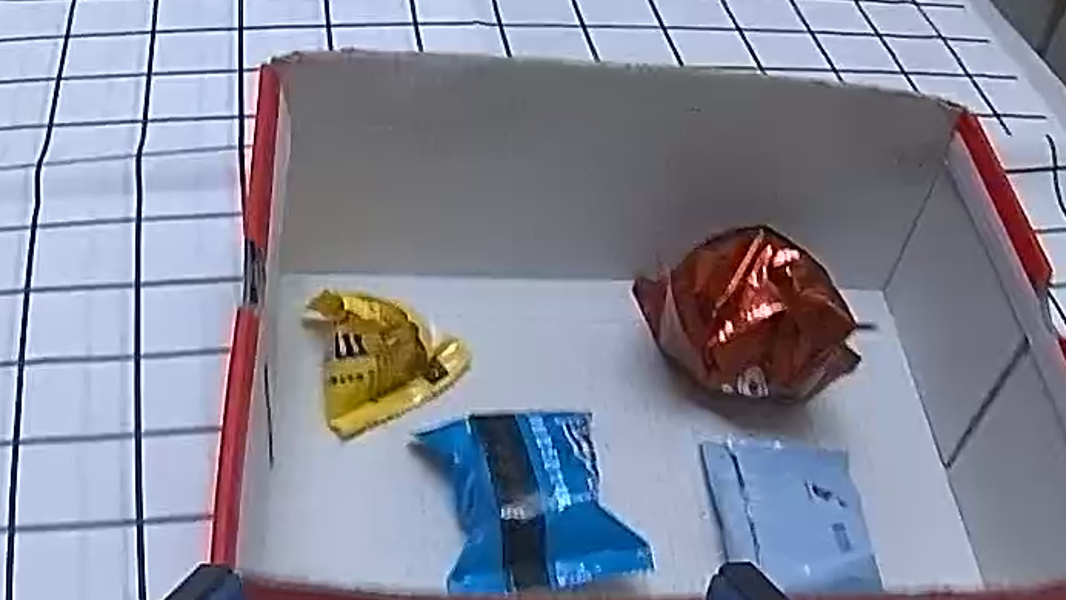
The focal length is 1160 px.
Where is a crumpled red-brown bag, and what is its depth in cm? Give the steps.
Position in the image: (742, 314)
Edge pixels: (705, 240), (796, 403)
Size in the image = sqrt((796 - 705)^2 + (403 - 240)^2) = 187 px
Physical size ≈ 7.2 cm
Distance = focal length * physical size / size in the image = 1160 * 7.2 / 187 = 44.7 cm
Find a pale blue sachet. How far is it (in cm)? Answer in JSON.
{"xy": [792, 510], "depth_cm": 40.9}
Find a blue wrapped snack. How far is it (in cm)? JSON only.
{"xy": [528, 503], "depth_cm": 37.8}
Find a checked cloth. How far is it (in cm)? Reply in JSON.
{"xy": [62, 150], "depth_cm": 52.5}
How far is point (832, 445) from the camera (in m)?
0.454
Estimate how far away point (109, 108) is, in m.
0.547
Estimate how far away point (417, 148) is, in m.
0.443
